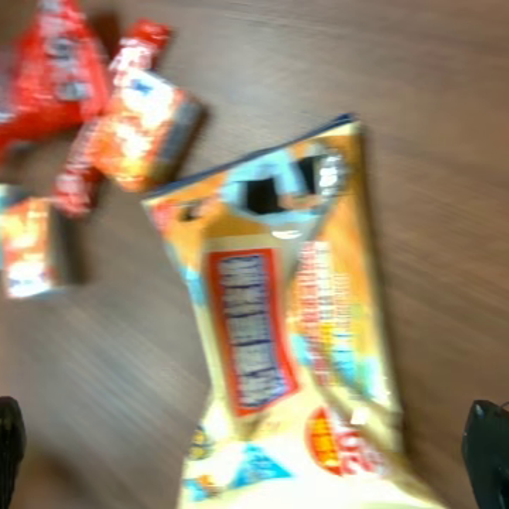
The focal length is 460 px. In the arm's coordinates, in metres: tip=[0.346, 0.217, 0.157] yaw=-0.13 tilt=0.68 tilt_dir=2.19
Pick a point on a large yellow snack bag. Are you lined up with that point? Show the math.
Large yellow snack bag: pixel (262, 221)
Going straight down, the gripper lands at: (400, 334)
Offset right in the picture ≈ -0.071 m
Offset up in the picture ≈ 0.061 m
Picture right, in the arm's axes = (cos(yaw), sin(yaw)) = (cos(-0.13), sin(-0.13)) = (0.992, -0.130)
Picture up, in the arm's axes = (-sin(yaw), cos(yaw)) = (0.130, 0.992)
Move = offset right × picture right + offset up × picture up = -0.071 × (0.992, -0.130) + 0.061 × (0.130, 0.992) = (-0.063, 0.070) m
Goal = tip + move = (0.346, 0.217) + (-0.063, 0.070) = (0.283, 0.287) m
Distance to move = √((-0.063)² + 0.070²) = 0.094 m
Lined up (within 0.02 m)? 0.094 ≥ 0.02, so no
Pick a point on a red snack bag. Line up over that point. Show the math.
Red snack bag: pixel (41, 82)
Going straight down, the gripper lands at: (400, 334)
Offset right in the picture ≈ -0.250 m
Offset up in the picture ≈ 0.176 m
Picture right, in the arm's axes = (cos(yaw), sin(yaw)) = (cos(-0.13), sin(-0.13)) = (0.992, -0.130)
Picture up, in the arm's axes = (-sin(yaw), cos(yaw)) = (0.130, 0.992)
Move = offset right × picture right + offset up × picture up = -0.250 × (0.992, -0.130) + 0.176 × (0.130, 0.992) = (-0.225, 0.207) m
Goal = tip + move = (0.346, 0.217) + (-0.225, 0.207) = (0.121, 0.424) m
Distance to move = √((-0.225)² + 0.207²) = 0.306 m
Lined up before moving (within 0.02 m)? 0.306 ≥ 0.02, so no
